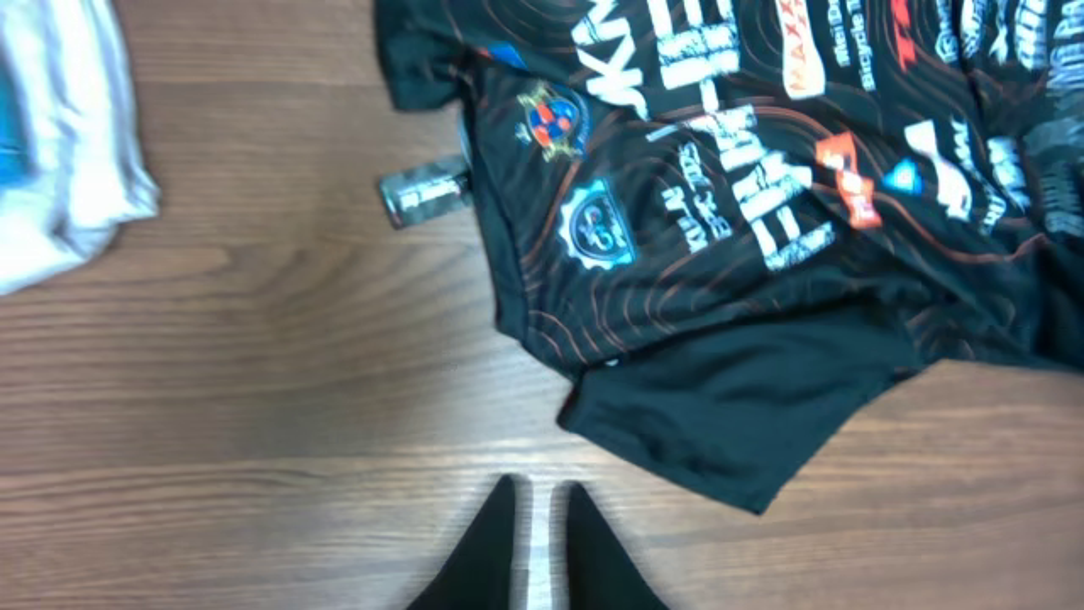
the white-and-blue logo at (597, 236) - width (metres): 0.037
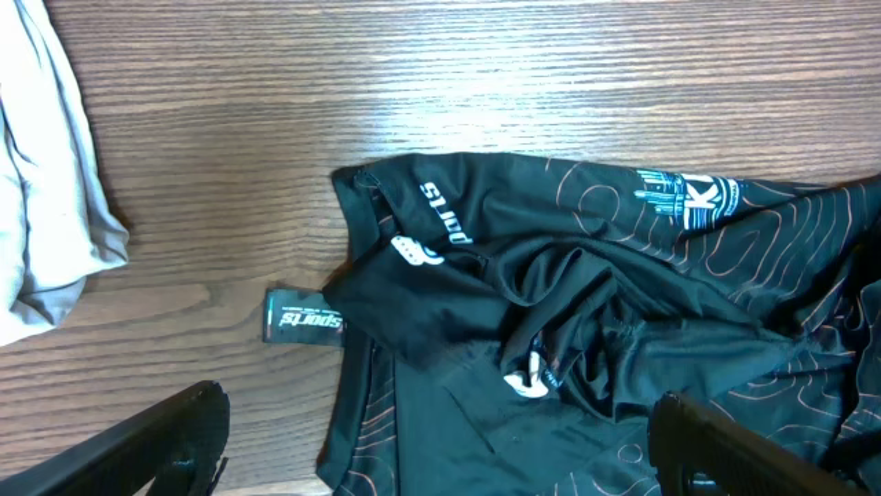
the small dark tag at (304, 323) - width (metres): 0.029
